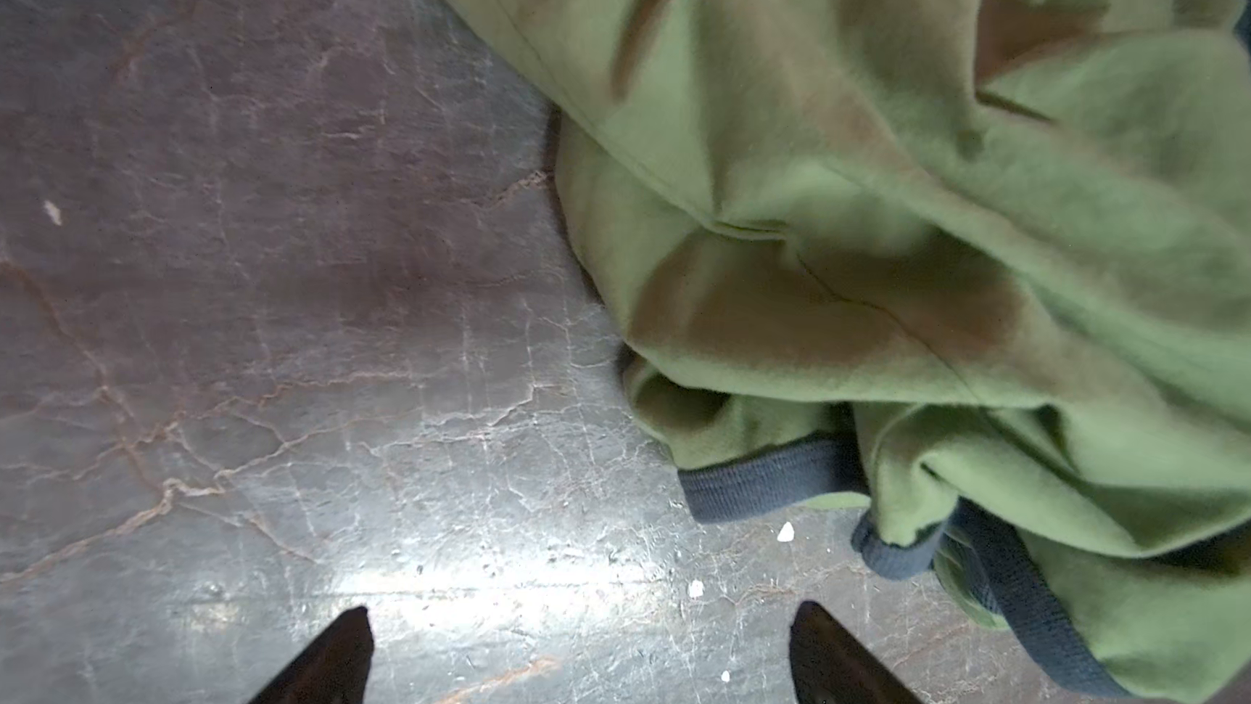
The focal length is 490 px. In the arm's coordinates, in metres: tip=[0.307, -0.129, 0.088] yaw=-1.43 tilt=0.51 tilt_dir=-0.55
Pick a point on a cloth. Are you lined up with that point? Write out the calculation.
Cloth: pixel (922, 152)
Going straight down, the gripper lands at: (497, 491)
Error right in the image ≈ 0.095 m
Error up in the image ≈ 0.097 m
Image right, in the arm's axes = (cos(yaw), sin(yaw)) = (cos(-1.43), sin(-1.43)) = (0.140, -0.990)
Image up, in the arm's axes = (-sin(yaw), cos(yaw)) = (0.990, 0.140)
Move = error right × image right + error up × image up = 0.095 × (0.140, -0.990) + 0.097 × (0.990, 0.140) = (0.109, -0.080) m
Target = tip + move = (0.307, -0.129) + (0.109, -0.080) = (0.416, -0.209) m
Length of the move = √(0.109² + (-0.080)²) = 0.135 m
Lined up (within 0.02 m)? 0.135 ≥ 0.02, so no
